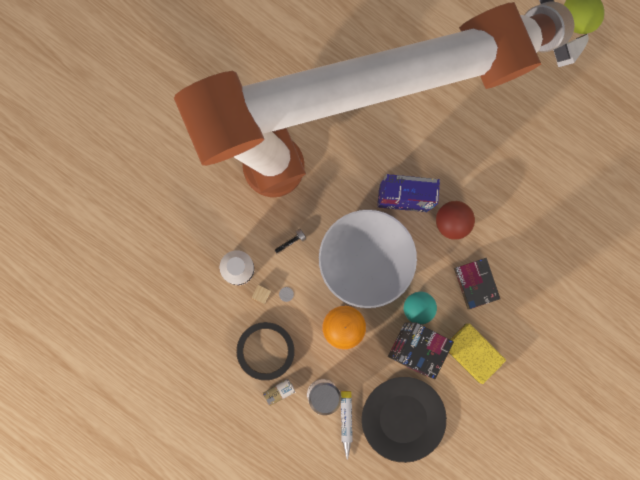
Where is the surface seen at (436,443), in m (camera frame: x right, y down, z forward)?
(0.198, 0.346, 2.187)

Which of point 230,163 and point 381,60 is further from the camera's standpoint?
point 230,163

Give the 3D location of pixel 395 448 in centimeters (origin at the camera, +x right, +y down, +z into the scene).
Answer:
(12.9, 35.6, 219.1)

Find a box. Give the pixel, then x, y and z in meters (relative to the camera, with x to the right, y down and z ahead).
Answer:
[408,193], at (0.142, -0.075, 2.063)

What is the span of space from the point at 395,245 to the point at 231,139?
76.3 centimetres

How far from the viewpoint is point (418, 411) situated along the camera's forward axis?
7.224 feet

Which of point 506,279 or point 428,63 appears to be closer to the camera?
point 428,63

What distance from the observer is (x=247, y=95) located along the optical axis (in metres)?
1.522

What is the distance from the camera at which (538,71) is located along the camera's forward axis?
2.249m

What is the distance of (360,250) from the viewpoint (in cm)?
221.7

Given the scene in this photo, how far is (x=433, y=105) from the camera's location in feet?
7.350

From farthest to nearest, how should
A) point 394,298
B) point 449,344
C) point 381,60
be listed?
point 394,298 > point 449,344 > point 381,60

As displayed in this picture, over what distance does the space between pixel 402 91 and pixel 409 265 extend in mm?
615

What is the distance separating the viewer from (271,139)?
5.967 ft

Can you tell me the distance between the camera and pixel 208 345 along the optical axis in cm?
220.3

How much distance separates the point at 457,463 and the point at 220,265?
20.91 inches

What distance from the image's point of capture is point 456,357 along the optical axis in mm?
2178

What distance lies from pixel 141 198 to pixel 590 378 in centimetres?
83.5

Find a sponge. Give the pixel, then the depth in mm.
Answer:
[475, 353], 2178 mm
